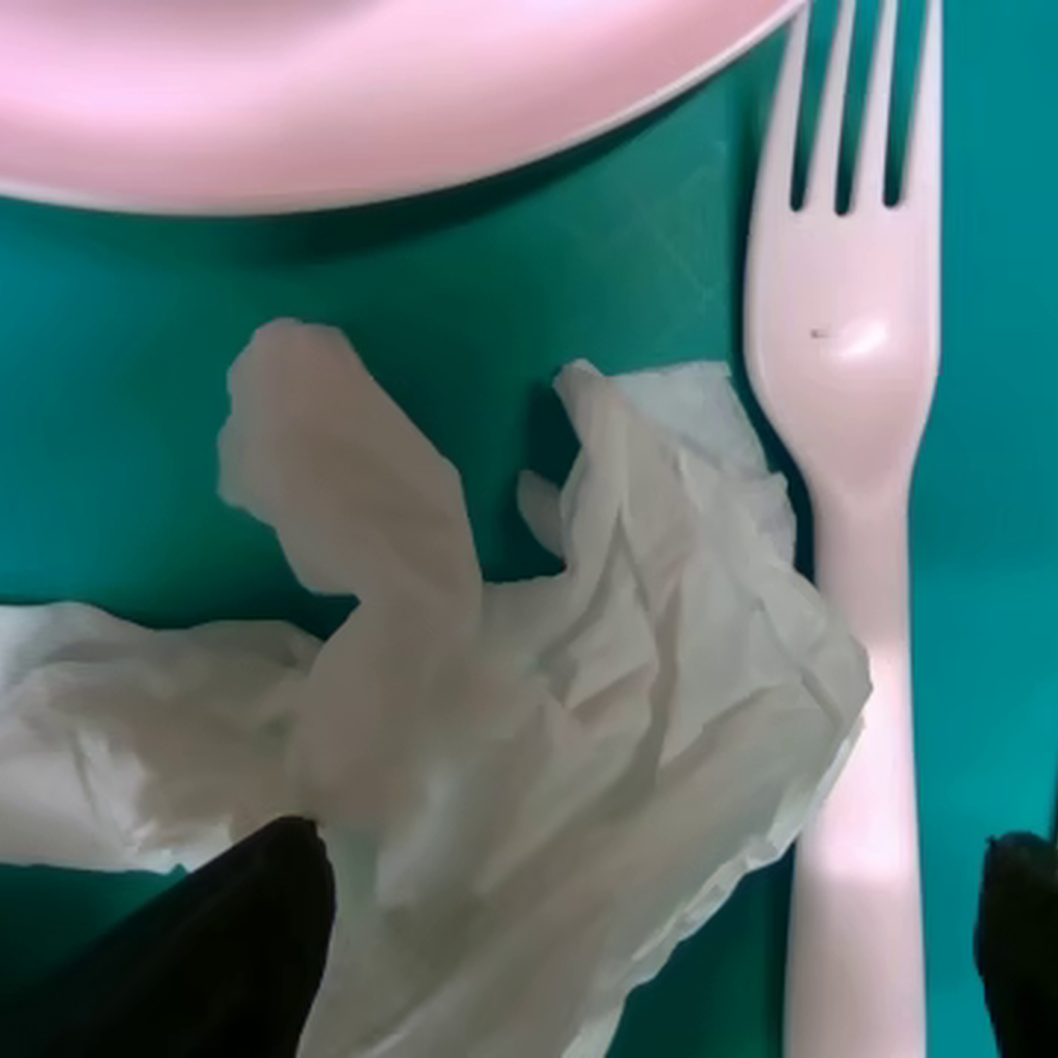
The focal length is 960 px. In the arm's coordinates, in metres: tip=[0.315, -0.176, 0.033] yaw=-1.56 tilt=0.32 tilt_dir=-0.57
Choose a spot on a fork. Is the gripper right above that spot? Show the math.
Fork: at (841, 265)
Where the gripper would land: (647, 869)
Offset right in the image ≈ 0.029 m
Offset up in the image ≈ 0.061 m
Image right, in the arm's axes = (cos(yaw), sin(yaw)) = (cos(-1.56), sin(-1.56)) = (0.011, -1.000)
Image up, in the arm's axes = (-sin(yaw), cos(yaw)) = (1.000, 0.011)
Move = offset right * image right + offset up * image up = 0.029 * (0.011, -1.000) + 0.061 * (1.000, 0.011) = (0.061, -0.028) m
New position = tip + move = (0.315, -0.176) + (0.061, -0.028) = (0.376, -0.204) m
Distance to move = sqrt(0.061^2 + (-0.028)^2) = 0.067 m
Lined up (within 0.02 m)? 0.067 >= 0.02, so no
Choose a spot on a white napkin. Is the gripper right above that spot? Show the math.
White napkin: at (553, 745)
Where the gripper would land: (647, 869)
Offset right in the image ≈ -0.008 m
Offset up in the image ≈ 0.010 m
Image right, in the arm's axes = (cos(yaw), sin(yaw)) = (cos(-1.56), sin(-1.56)) = (0.011, -1.000)
Image up, in the arm's axes = (-sin(yaw), cos(yaw)) = (1.000, 0.011)
Move = offset right * image right + offset up * image up = -0.008 * (0.011, -1.000) + 0.010 * (1.000, 0.011) = (0.010, 0.008) m
New position = tip + move = (0.315, -0.176) + (0.010, 0.008) = (0.325, -0.168) m
Distance to move = sqrt(0.010^2 + 0.008^2) = 0.013 m
Lined up (within 0.02 m)? 0.013 < 0.02, so yes
